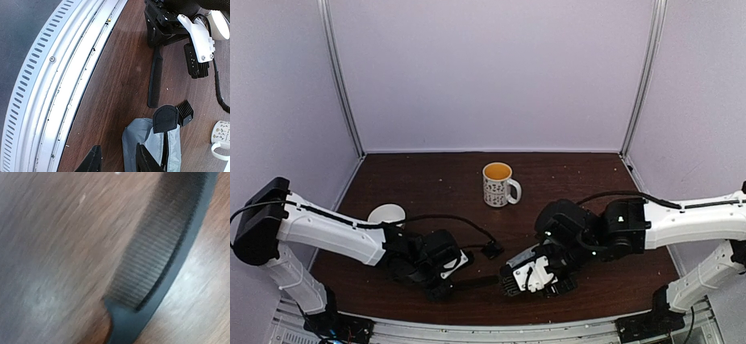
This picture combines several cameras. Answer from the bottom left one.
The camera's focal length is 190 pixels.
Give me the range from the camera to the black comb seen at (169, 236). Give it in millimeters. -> Approx. 87 millimeters.
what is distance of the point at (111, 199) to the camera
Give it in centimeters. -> Approx. 8.5 centimeters.
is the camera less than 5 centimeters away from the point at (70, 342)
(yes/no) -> No.
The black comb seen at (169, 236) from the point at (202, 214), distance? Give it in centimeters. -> Approx. 2.1 centimeters.
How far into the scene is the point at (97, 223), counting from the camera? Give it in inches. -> Approx. 3.4 inches.
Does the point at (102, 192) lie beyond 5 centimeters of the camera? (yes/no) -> Yes.
